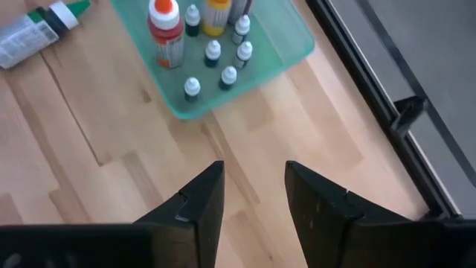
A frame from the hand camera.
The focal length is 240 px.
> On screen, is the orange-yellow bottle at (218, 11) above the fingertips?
Yes.
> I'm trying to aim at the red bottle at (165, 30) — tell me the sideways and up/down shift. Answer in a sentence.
Move the gripper 3 in left and 3 in up.
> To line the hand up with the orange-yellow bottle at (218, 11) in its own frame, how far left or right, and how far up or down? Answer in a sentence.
To center the orange-yellow bottle at (218, 11) on the tool axis, the gripper moves 1 in left and 4 in up.
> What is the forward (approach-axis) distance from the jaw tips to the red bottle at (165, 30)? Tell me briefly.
Something like 6 in.
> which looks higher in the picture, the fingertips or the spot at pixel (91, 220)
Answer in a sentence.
The fingertips are higher in the picture.
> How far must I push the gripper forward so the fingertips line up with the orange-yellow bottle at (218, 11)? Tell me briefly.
9 in.
